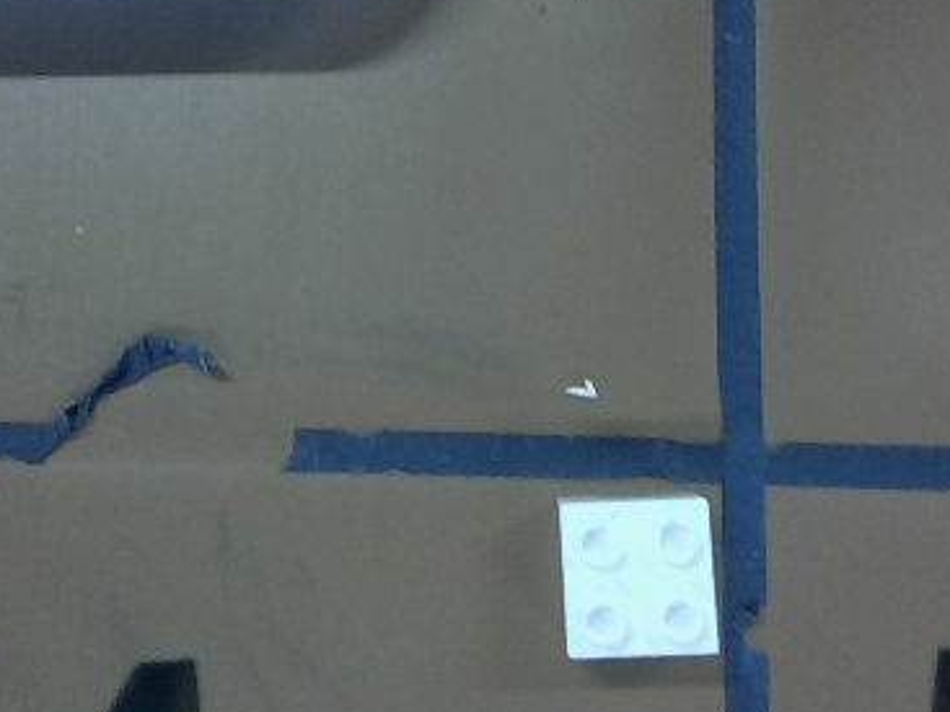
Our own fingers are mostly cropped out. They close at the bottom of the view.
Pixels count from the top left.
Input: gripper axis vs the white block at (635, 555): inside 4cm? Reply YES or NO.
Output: YES.
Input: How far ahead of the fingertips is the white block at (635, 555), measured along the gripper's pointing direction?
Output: Approximately 3.5in.
